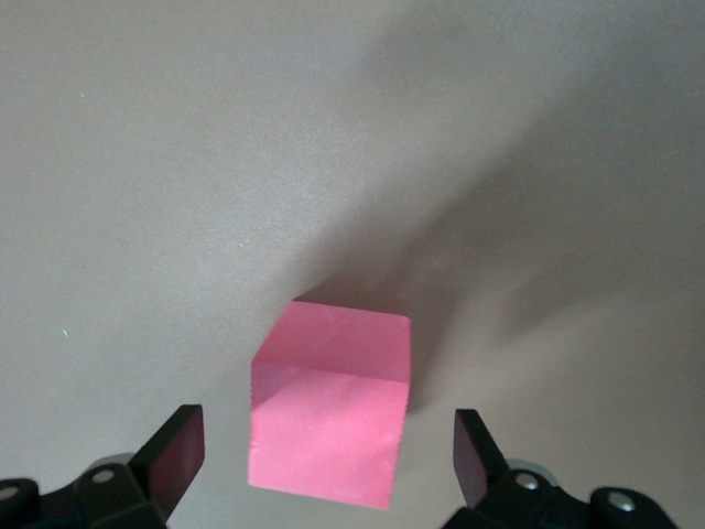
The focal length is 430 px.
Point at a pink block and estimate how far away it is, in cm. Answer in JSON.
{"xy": [332, 368], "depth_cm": 15.6}
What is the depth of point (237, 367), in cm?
22.7
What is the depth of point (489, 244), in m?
0.191
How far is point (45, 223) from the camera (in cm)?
21.5
